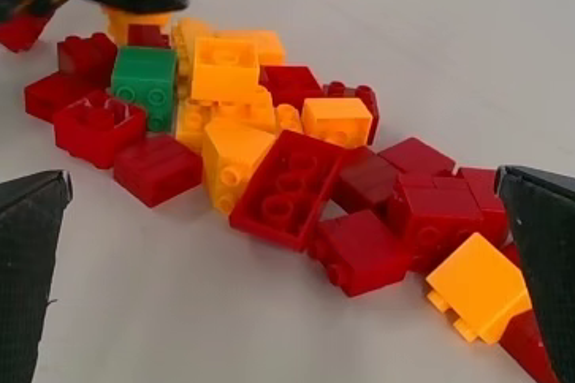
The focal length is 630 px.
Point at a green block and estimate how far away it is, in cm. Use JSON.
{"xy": [144, 73], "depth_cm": 31.8}
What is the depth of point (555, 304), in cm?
8.5
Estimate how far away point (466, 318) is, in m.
0.235
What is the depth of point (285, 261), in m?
0.261
